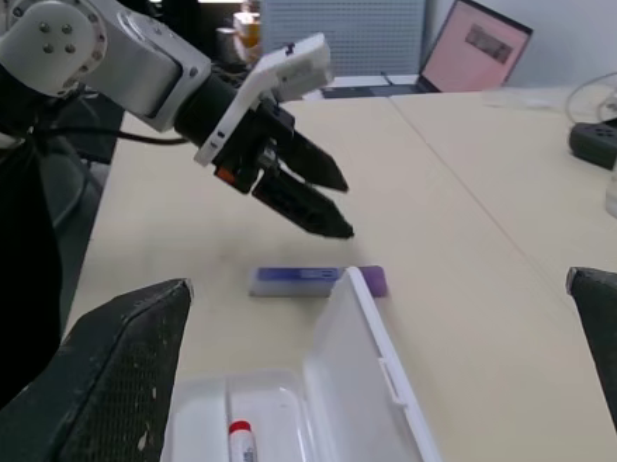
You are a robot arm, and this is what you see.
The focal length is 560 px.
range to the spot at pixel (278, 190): 37.5 cm
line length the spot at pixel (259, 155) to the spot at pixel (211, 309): 13.1 cm
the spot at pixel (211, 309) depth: 42.3 cm
